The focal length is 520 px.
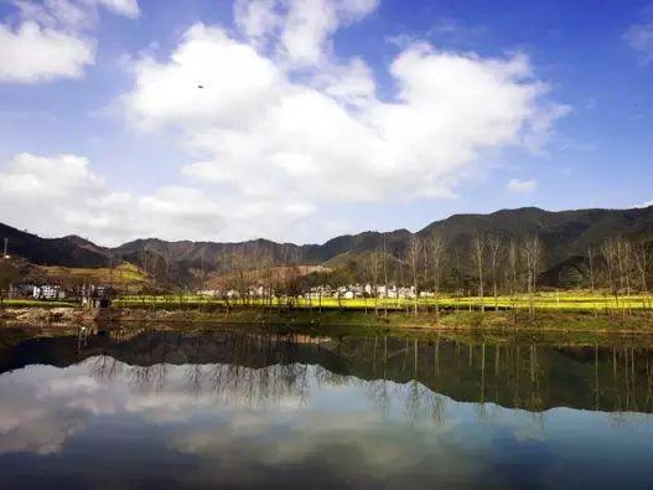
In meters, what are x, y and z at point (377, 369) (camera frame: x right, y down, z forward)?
(4.18, 10.19, 42.93)

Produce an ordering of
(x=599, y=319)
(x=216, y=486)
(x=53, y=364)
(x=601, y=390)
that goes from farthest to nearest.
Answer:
1. (x=599, y=319)
2. (x=53, y=364)
3. (x=601, y=390)
4. (x=216, y=486)

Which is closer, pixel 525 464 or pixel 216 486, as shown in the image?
pixel 216 486

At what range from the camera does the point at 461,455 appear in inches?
775

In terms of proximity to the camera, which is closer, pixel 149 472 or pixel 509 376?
pixel 149 472

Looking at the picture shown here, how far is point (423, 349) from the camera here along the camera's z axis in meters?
56.0

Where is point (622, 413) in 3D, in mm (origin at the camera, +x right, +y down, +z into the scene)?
(15963, 9100, 27845)

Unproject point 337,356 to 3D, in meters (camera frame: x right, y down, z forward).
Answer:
(1.11, 10.87, 50.98)

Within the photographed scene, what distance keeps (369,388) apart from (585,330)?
159 ft

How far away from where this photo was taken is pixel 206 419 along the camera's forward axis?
24.8 metres

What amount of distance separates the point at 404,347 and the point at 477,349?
7.75 m

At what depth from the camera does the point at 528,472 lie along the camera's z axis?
17.9 meters

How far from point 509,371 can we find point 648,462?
2115cm

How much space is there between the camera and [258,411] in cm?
2679

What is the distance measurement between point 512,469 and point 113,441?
1521 cm

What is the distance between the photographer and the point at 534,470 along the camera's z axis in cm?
1814

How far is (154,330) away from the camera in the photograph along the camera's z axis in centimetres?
7664

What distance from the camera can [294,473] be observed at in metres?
17.2

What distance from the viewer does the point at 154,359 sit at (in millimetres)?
47972

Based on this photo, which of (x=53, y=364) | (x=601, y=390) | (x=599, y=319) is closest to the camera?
(x=601, y=390)

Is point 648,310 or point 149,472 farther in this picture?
point 648,310

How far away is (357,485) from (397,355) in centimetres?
3609

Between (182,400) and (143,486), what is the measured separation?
1429 cm
